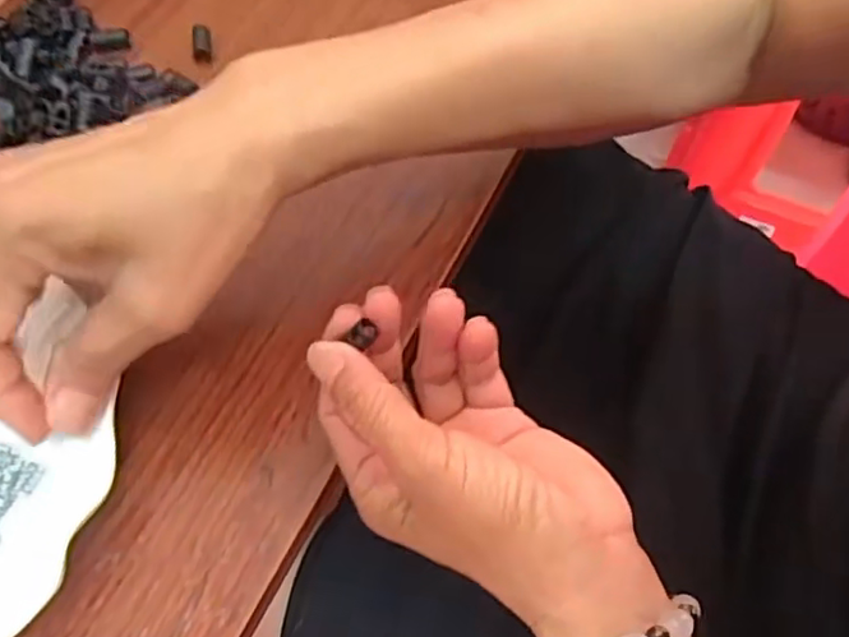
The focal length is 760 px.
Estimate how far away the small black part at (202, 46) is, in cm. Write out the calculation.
Edge pixels: (201, 23), (203, 64)
Physical size: about 2.1 cm
Size in the image = sqrt((203 - 201)^2 + (64 - 23)^2) = 41 px
Depth = focal length * physical size / size in the image = 760 * 2.1 / 41 = 38.9 cm
